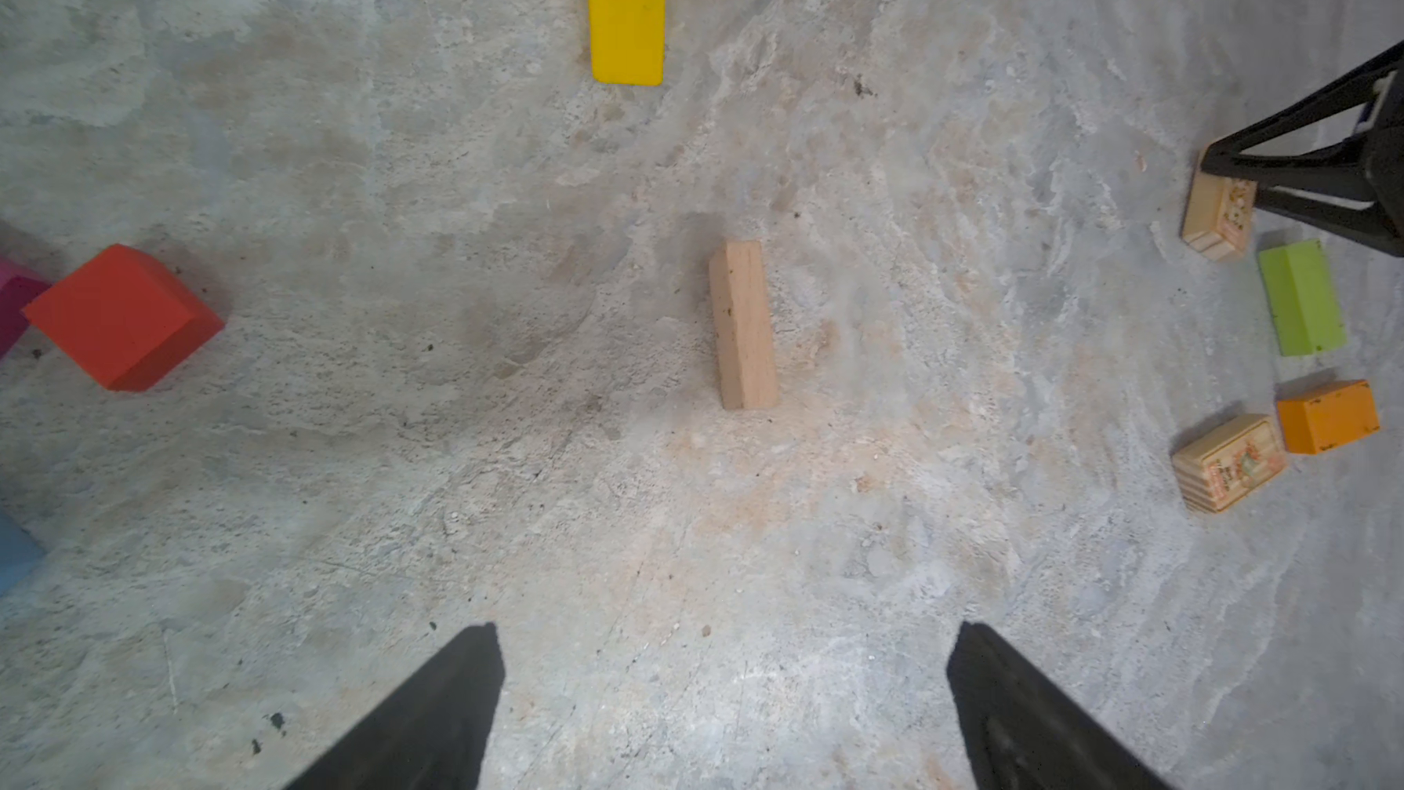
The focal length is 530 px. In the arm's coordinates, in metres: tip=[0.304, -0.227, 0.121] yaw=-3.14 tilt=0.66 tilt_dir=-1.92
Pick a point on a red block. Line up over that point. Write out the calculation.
Red block: pixel (123, 317)
Spot straight below the gripper: (643, 535)
Offset right in the picture ≈ -0.160 m
Offset up in the picture ≈ 0.070 m
Picture right, in the arm's axes = (cos(yaw), sin(yaw)) = (cos(-3.14), sin(-3.14)) = (-1.000, -0.002)
Picture up, in the arm's axes = (-sin(yaw), cos(yaw)) = (0.002, -1.000)
Move = offset right × picture right + offset up × picture up = -0.160 × (-1.000, -0.002) + 0.070 × (0.002, -1.000) = (0.160, -0.070) m
Goal = tip + move = (0.304, -0.227) + (0.160, -0.070) = (0.464, -0.297) m
Distance to move = √(0.160² + (-0.070)²) = 0.175 m
Lined up to begin with (within 0.02 m)? 0.175 ≥ 0.02, so no
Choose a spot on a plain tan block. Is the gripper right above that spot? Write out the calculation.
Plain tan block: pixel (742, 325)
Spot straight below the gripper: (643, 535)
Offset right in the picture ≈ 0.030 m
Offset up in the picture ≈ 0.074 m
Picture right, in the arm's axes = (cos(yaw), sin(yaw)) = (cos(-3.14), sin(-3.14)) = (-1.000, -0.002)
Picture up, in the arm's axes = (-sin(yaw), cos(yaw)) = (0.002, -1.000)
Move = offset right × picture right + offset up × picture up = 0.030 × (-1.000, -0.002) + 0.074 × (0.002, -1.000) = (-0.030, -0.074) m
Goal = tip + move = (0.304, -0.227) + (-0.030, -0.074) = (0.274, -0.301) m
Distance to move = √((-0.030)² + (-0.074)²) = 0.080 m
Lined up (within 0.02 m)? 0.080 ≥ 0.02, so no
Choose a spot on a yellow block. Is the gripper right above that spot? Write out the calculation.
Yellow block: pixel (625, 19)
Spot straight below the gripper: (643, 535)
Offset right in the picture ≈ -0.015 m
Offset up in the picture ≈ 0.188 m
Picture right, in the arm's axes = (cos(yaw), sin(yaw)) = (cos(-3.14), sin(-3.14)) = (-1.000, -0.002)
Picture up, in the arm's axes = (-sin(yaw), cos(yaw)) = (0.002, -1.000)
Move = offset right × picture right + offset up × picture up = -0.015 × (-1.000, -0.002) + 0.188 × (0.002, -1.000) = (0.015, -0.188) m
Goal = tip + move = (0.304, -0.227) + (0.015, -0.188) = (0.319, -0.415) m
Distance to move = √(0.015² + (-0.188)²) = 0.189 m
Lined up (within 0.02 m)? 0.189 ≥ 0.02, so no
